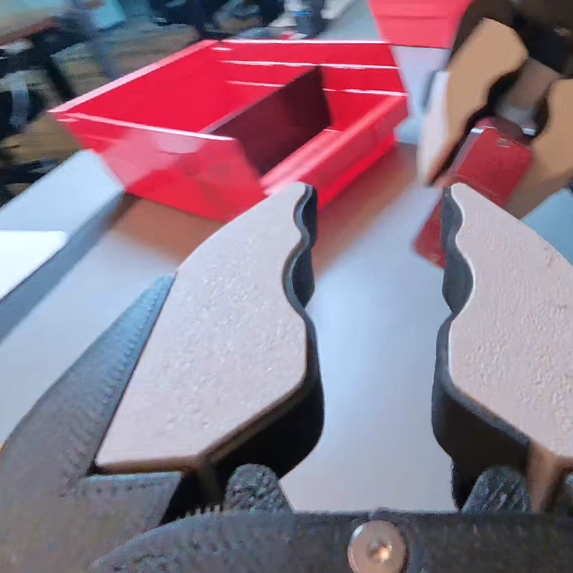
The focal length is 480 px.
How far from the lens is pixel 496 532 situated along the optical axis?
0.171ft

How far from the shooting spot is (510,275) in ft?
0.285

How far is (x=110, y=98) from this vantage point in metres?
0.550

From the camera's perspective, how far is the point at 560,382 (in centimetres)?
6.8

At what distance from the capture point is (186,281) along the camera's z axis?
0.097 m

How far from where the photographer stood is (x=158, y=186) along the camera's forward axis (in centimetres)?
50.2

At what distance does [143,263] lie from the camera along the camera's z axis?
18.00 inches

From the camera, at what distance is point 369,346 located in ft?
1.002

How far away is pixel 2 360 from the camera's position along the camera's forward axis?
16.20 inches

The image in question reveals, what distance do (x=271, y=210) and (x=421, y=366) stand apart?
198 mm

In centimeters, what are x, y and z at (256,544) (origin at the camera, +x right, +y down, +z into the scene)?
(-0.2, 2.6, 5.6)

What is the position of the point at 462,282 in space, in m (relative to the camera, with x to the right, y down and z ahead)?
(0.036, -0.001, 0.092)

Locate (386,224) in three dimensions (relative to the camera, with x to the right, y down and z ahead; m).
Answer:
(0.086, -0.053, 0.391)
